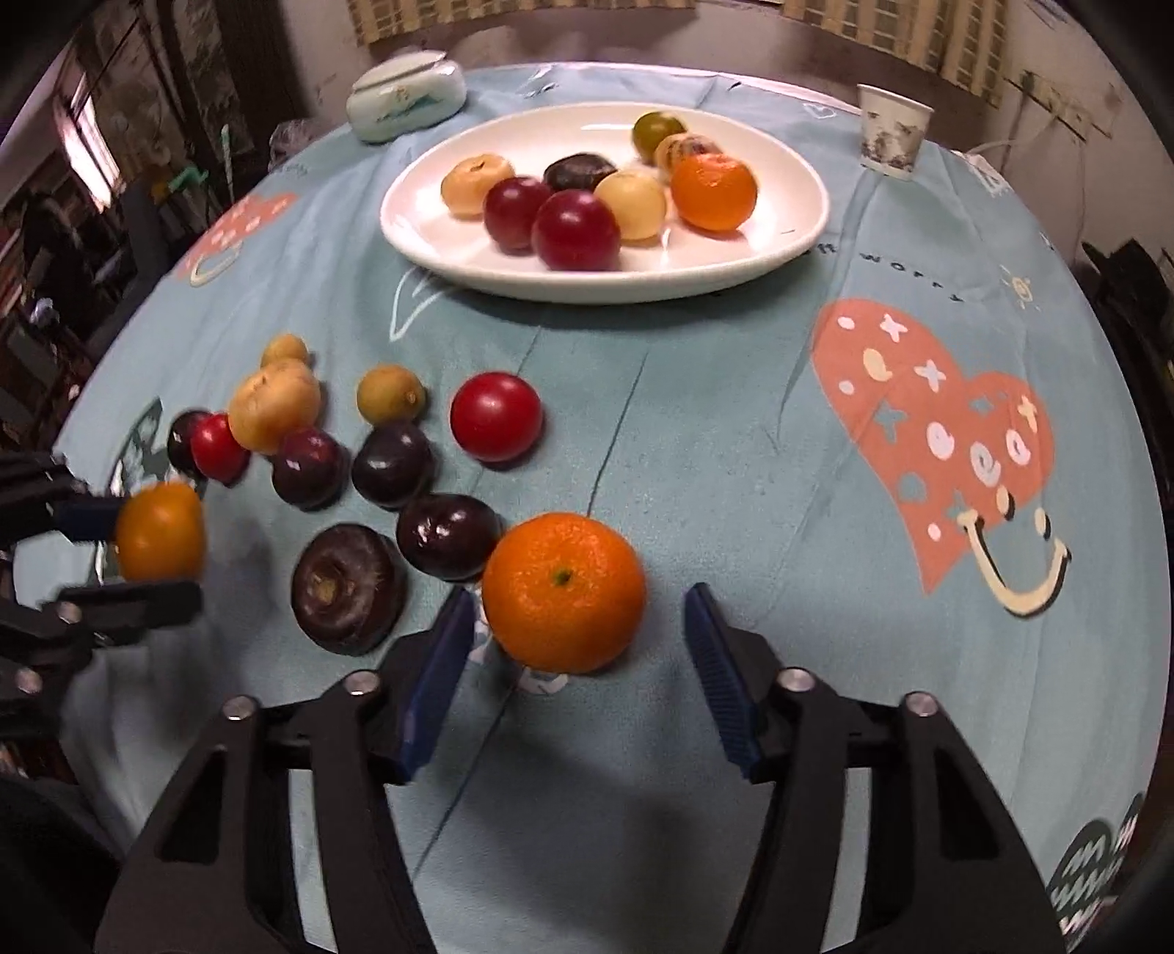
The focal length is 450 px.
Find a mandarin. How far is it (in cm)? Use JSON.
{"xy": [563, 591], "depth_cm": 10.5}
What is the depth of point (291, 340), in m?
0.18
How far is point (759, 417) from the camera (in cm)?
15.7
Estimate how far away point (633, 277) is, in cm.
14.7
